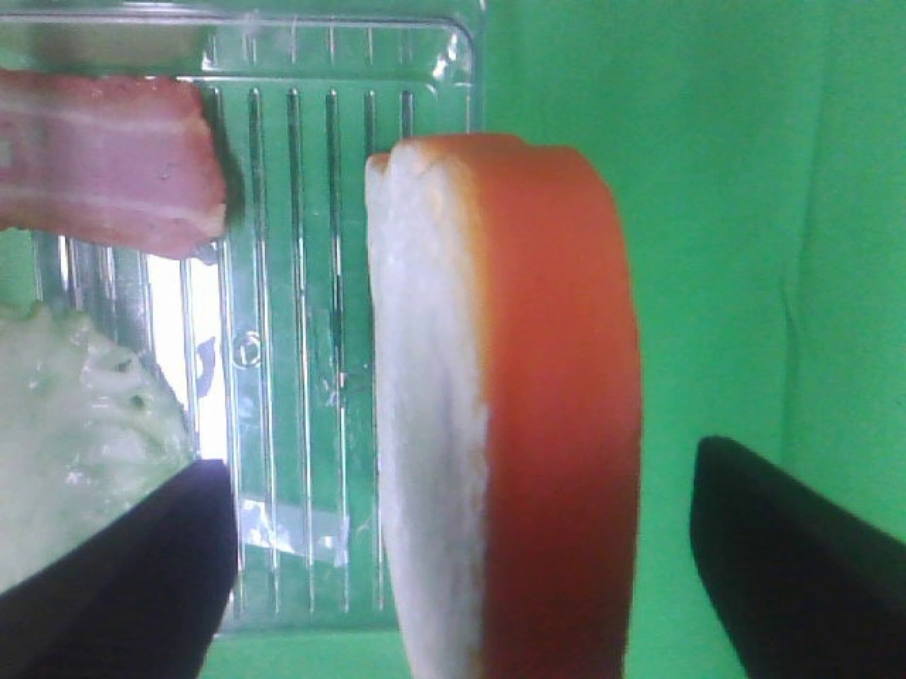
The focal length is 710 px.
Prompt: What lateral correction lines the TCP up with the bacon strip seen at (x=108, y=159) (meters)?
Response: Left by 0.094 m.

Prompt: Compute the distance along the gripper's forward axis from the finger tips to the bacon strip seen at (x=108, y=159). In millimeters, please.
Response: 102 mm.

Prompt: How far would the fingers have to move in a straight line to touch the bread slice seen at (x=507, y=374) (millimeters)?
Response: 50 mm.

